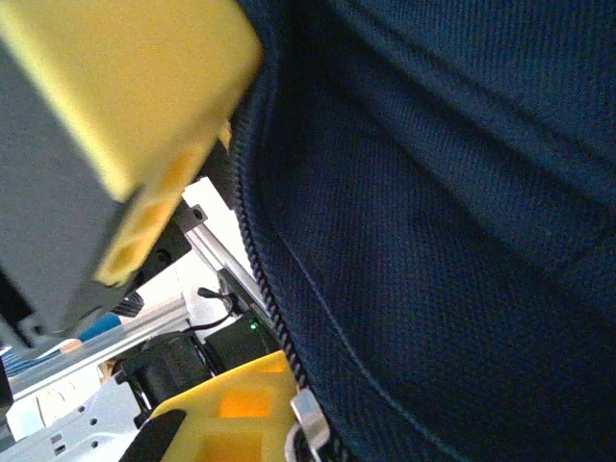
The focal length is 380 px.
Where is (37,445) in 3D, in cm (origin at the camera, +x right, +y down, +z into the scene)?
(-22.9, 18.3, 32.0)

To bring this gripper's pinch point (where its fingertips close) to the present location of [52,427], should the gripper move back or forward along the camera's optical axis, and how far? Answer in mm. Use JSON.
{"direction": "forward", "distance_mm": 235}

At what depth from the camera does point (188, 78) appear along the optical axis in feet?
0.23

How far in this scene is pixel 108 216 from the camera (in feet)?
0.22

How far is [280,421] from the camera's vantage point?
6.2 centimetres

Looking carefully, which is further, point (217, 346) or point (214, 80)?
point (217, 346)

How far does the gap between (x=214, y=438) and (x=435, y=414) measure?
3.6cm

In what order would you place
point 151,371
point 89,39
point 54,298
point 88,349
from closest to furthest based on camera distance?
point 89,39, point 54,298, point 151,371, point 88,349

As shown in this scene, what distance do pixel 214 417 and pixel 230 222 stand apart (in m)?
0.36

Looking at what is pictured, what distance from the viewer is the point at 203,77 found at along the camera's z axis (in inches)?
2.78

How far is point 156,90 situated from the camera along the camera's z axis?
0.214ft

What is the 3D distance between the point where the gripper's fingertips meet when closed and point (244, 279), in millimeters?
368

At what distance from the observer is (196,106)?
2.74 inches

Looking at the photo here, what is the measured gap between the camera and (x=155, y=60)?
0.07m

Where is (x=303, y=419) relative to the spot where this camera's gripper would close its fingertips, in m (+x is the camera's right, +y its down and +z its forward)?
(-0.002, -0.003, -0.033)

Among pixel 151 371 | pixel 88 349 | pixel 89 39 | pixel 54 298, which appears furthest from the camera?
pixel 88 349

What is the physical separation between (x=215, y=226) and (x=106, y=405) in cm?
21.5

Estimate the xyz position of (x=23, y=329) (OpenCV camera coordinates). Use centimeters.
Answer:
(-7.1, 2.5, 9.4)

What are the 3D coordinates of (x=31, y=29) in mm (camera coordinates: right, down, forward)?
(-40, -29, 55)

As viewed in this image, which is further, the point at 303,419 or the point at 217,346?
the point at 217,346

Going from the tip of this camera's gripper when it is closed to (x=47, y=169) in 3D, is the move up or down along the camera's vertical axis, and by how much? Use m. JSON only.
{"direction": "up", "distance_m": 0.044}

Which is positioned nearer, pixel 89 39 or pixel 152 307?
pixel 89 39

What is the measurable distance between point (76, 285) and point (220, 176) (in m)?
0.10

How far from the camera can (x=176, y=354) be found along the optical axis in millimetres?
381

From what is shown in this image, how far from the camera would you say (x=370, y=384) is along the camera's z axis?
72mm

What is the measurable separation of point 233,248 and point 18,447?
25.7 cm
